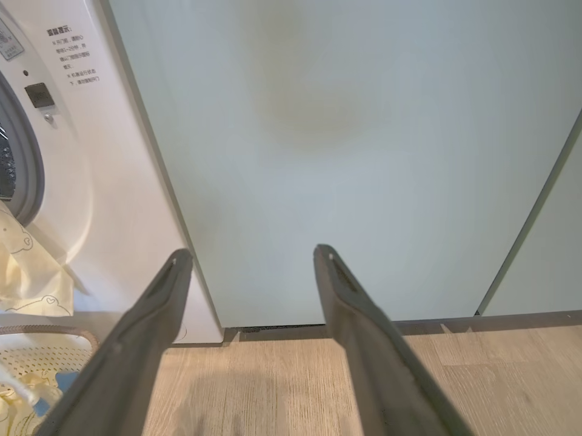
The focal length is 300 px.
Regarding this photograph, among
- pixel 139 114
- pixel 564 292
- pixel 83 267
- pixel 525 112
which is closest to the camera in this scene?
pixel 139 114

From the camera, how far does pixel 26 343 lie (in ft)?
1.448

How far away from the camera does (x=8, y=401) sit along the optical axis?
0.404 m

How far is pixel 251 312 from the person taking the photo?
1.546 ft

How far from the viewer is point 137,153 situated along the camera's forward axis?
11.30 inches

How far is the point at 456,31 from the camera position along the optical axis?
24.3 centimetres

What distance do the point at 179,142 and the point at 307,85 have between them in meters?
0.134

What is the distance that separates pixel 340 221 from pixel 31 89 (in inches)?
14.03

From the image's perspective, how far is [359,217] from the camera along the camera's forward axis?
35.8 cm

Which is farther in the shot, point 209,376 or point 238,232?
point 209,376

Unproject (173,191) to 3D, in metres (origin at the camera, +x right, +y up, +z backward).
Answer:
(-0.135, 0.031, -0.327)

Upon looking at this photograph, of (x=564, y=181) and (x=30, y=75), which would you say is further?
(x=564, y=181)

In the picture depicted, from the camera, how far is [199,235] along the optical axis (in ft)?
1.187

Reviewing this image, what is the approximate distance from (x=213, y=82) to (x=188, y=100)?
30 millimetres

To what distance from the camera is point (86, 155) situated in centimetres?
28.4

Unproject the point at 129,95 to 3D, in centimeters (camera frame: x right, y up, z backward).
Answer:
(-14.7, 11.2, -25.2)

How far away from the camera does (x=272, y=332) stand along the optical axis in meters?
0.580

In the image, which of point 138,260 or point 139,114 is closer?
point 139,114

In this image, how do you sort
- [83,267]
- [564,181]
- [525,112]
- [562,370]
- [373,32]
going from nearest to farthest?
[373,32]
[525,112]
[564,181]
[83,267]
[562,370]

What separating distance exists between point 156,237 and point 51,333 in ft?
0.935

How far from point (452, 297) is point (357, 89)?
359 millimetres

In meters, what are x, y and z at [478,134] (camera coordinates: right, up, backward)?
(0.179, 0.081, -0.301)

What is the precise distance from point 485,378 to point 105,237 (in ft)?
2.064
